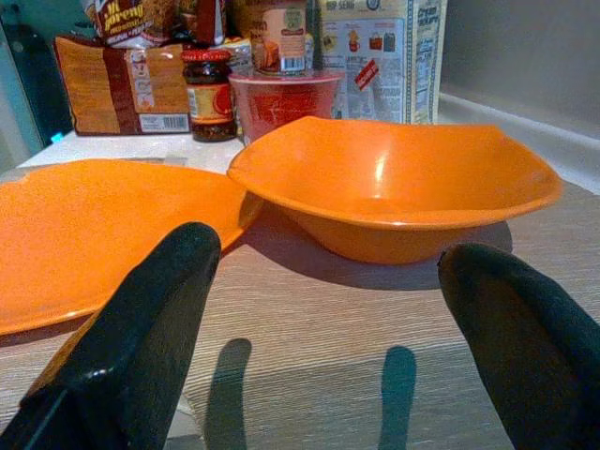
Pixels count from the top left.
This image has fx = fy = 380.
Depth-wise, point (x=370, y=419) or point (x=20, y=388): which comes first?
Point (x=20, y=388).

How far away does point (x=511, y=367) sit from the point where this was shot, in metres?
~0.075 m.

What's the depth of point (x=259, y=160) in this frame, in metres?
~0.258 m.

